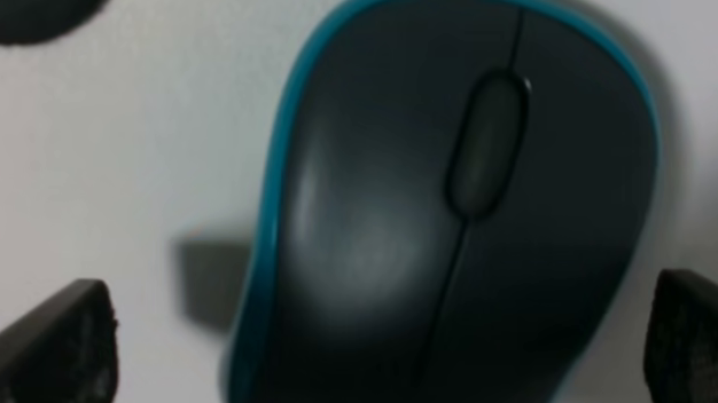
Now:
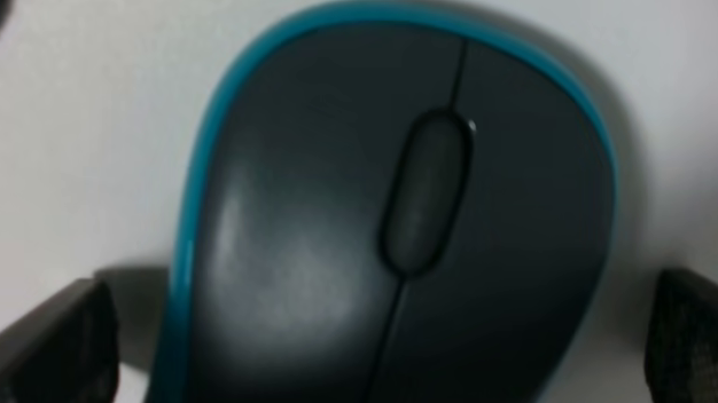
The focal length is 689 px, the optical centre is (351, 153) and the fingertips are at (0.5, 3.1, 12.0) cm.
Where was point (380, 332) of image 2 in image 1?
[443, 277]
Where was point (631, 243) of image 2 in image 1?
[663, 229]
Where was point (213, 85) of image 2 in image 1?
[291, 55]
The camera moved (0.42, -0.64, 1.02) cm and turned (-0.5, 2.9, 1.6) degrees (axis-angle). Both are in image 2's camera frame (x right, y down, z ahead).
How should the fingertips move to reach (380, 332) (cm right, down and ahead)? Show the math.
Match in image 1: (443, 277)
Lens distortion: small
With the camera's turn undone = (443, 277) rotated by (0.5, -2.9, -1.6) degrees = (411, 268)
Parallax in y = 268 - 332 = -64 px
Pixels from centre = 268 - 153 = 115 px
Depth = (focal length * move down - pixels from centre * move ahead) / parallax = (689 * (-0.64) - 115 * 1.02) / (-64) = (-440.96 - 117.3) / (-64) = -558.26 / (-64) = 8.7 cm
Right of the camera = (x - centre x) * depth / focal length = (380 - 351) * 8.7 / 689 = 0.4 cm
Down from the camera = (y - centre y) * depth / focal length = (332 - 153) * 8.7 / 689 = 2.3 cm
Offset = (right, down, depth) - fingertips = (0.4, 2.3, 8.7) - (0.5, 3.1, 12.0) = (-0.1, -0.8, -3.3) cm
If I closed now, would that point be between the fingertips? no
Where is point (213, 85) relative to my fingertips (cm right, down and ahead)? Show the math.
Match in image 1: (291, 55)
Lens distortion: small
With the camera's turn undone = (291, 55) rotated by (0.5, -2.9, -1.6) degrees = (253, 50)
Parallax in x = 253 - 213 = 40 px
Pixels from centre = 253 - 351 = -98 px
Depth = (focal length * move right - pixels from centre * move ahead) / parallax = (689 * 0.42 - (-98) * 1.02) / 40 = (289.38 - (-99.96)) / 40 = 389.34 / 40 = 9.7 cm
Right of the camera = (x - centre x) * depth / focal length = (213 - 351) * 9.7 / 689 = -1.9 cm
Down from the camera = (y - centre y) * depth / focal length = (85 - 153) * 9.7 / 689 = -1.0 cm
Offset = (right, down, depth) - fingertips = (-1.9, -1.0, 9.7) - (0.5, 3.1, 12.0) = (-2.4, -4.1, -2.3) cm
If I closed now, would that point be between the fingertips? no
